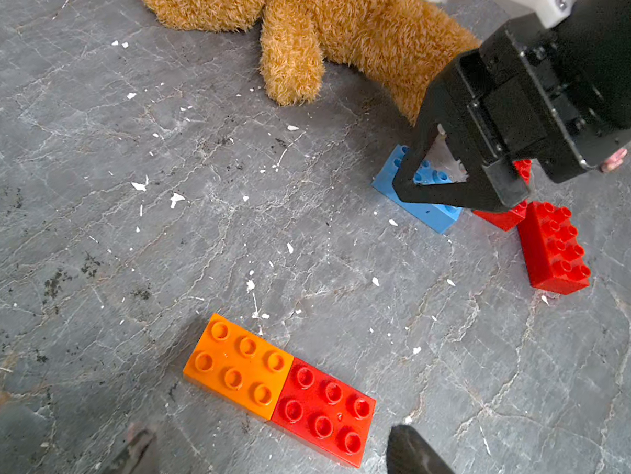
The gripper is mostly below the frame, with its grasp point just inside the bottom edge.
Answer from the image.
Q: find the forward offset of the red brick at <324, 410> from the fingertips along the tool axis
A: 0.062 m
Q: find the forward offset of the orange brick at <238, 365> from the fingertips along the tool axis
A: 0.072 m
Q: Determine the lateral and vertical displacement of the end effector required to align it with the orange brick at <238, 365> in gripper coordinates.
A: left by 0.019 m / down by 0.037 m
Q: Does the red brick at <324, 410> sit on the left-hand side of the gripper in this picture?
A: no
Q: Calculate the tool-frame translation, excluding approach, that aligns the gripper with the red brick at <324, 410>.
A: right by 0.024 m / down by 0.057 m
